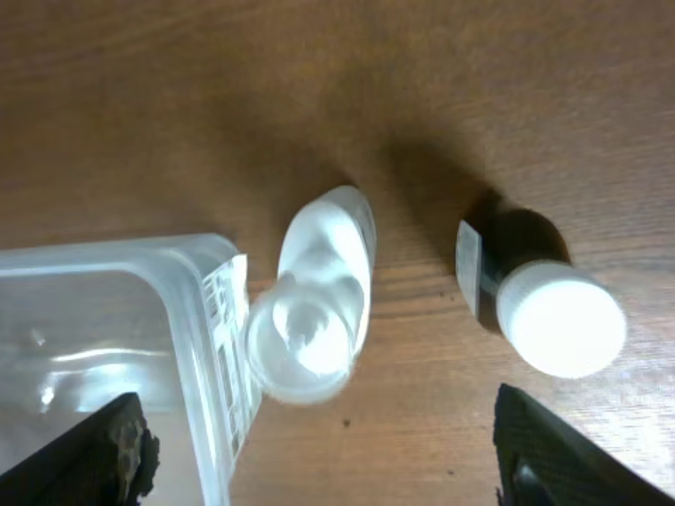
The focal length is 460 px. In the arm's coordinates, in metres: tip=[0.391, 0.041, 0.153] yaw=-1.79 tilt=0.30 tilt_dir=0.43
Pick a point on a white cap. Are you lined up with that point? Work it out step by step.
White cap: pixel (563, 321)
Where the gripper would land: (316, 373)
Gap right in the image ≈ 0.066 m
Gap up in the image ≈ 0.009 m
Image right, in the arm's axes = (cos(yaw), sin(yaw)) = (cos(-1.79), sin(-1.79)) = (-0.217, -0.976)
Image up, in the arm's axes = (-sin(yaw), cos(yaw)) = (0.976, -0.217)
Move = gap right * image right + gap up * image up = 0.066 * (-0.217, -0.976) + 0.009 * (0.976, -0.217) = (-0.006, -0.066) m
Goal = tip + move = (0.391, 0.041) + (-0.006, -0.066) = (0.385, -0.025) m
Distance to move = sqrt((-0.006)^2 + (-0.066)^2) = 0.066 m
Lined up (within 0.02 m)? 0.066 >= 0.02, so no
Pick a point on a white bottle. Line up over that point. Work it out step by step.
White bottle: pixel (307, 331)
Where the gripper would land: (316, 373)
Gap right in the image ≈ -0.002 m
Gap up in the image ≈ 0.011 m
Image right, in the arm's axes = (cos(yaw), sin(yaw)) = (cos(-1.79), sin(-1.79)) = (-0.217, -0.976)
Image up, in the arm's axes = (-sin(yaw), cos(yaw)) = (0.976, -0.217)
Move = gap right * image right + gap up * image up = -0.002 * (-0.217, -0.976) + 0.011 * (0.976, -0.217) = (0.011, 0.000) m
Goal = tip + move = (0.391, 0.041) + (0.011, 0.000) = (0.402, 0.041) m
Distance to move = sqrt(0.011^2 + 0.000^2) = 0.011 m
Lined up before moving (within 0.02 m)? 0.011 < 0.02, so yes
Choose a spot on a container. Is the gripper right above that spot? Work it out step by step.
Container: pixel (10, 336)
Where the gripper would land: (316, 373)
Gap right in the image ≈ -0.232 m
Gap up in the image ≈ -0.066 m (measured parallel to the ground, though from here the point appears above the landing spot)
Image right, in the arm's axes = (cos(yaw), sin(yaw)) = (cos(-1.79), sin(-1.79)) = (-0.217, -0.976)
Image up, in the arm's axes = (-sin(yaw), cos(yaw)) = (0.976, -0.217)
Move = gap right * image right + gap up * image up = -0.232 * (-0.217, -0.976) + (-0.066) * (0.976, -0.217) = (-0.014, 0.241) m
Goal = tip + move = (0.391, 0.041) + (-0.014, 0.241) = (0.377, 0.282) m
Distance to move = sqrt((-0.014)^2 + 0.241^2) = 0.241 m
Lined up (within 0.02 m)? 0.241 >= 0.02, so no
